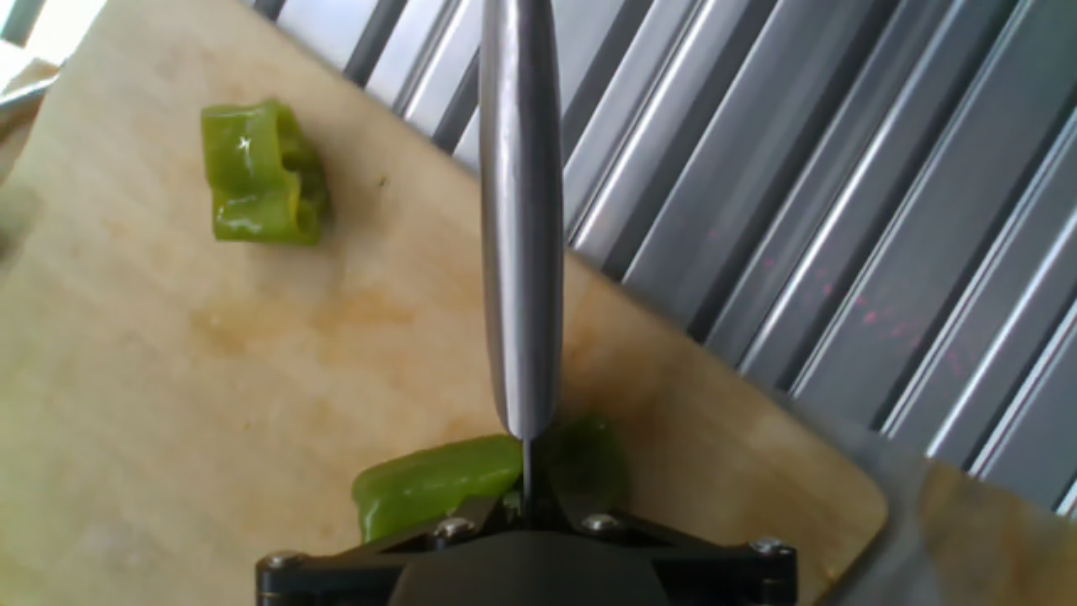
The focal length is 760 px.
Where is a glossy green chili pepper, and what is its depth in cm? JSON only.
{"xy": [263, 167], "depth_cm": 24.5}
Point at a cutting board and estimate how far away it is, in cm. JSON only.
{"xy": [226, 371], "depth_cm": 27.5}
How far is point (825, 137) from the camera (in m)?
0.282
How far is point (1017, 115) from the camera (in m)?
0.280
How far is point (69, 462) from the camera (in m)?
0.280
